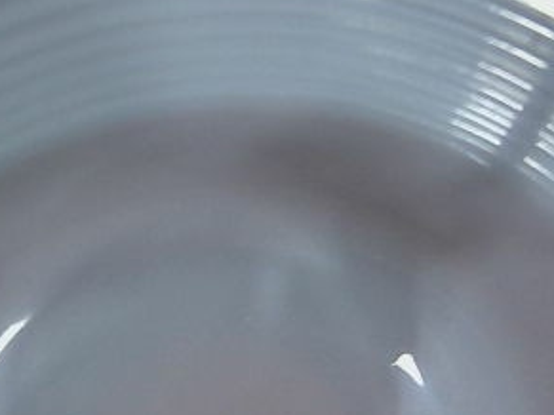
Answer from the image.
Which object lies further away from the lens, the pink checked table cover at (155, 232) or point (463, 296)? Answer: not in frame
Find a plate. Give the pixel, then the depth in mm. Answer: (151, 61), 128 millimeters
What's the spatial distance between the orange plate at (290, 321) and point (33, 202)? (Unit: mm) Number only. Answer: no orange plate in this image
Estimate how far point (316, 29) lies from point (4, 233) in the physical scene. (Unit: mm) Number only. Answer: 59
